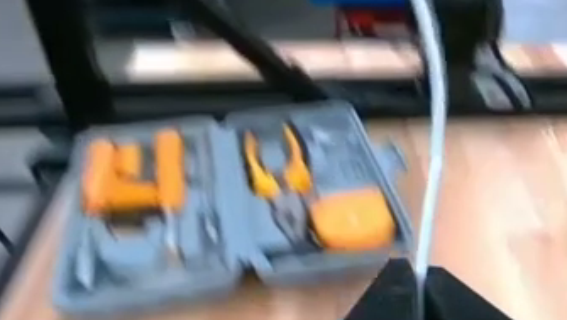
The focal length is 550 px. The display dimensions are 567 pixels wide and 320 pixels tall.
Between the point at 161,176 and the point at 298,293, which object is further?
the point at 161,176

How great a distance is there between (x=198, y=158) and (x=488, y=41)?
11.59 inches

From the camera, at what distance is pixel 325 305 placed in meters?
0.372

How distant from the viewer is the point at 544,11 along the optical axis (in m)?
1.456

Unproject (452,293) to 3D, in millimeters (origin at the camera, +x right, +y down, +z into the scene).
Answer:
(28, 22, 85)

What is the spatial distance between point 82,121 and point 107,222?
6.57 inches

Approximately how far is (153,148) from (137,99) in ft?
0.321

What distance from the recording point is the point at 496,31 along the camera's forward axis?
0.511m

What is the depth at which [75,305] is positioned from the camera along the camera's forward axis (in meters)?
0.360

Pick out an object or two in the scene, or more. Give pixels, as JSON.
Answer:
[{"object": "thin white cord", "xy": [437, 131]}]

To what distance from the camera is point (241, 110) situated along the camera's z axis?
55.4cm

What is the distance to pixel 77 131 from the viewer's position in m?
0.558

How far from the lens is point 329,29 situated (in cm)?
239.2

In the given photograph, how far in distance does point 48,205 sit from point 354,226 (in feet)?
0.840

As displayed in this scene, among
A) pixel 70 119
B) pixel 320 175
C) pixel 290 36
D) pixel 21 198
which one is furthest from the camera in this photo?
pixel 290 36

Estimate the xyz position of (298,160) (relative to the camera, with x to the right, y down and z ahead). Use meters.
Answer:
(0.015, 0.000, 0.467)

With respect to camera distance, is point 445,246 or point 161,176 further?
point 161,176

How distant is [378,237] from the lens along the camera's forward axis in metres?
0.387
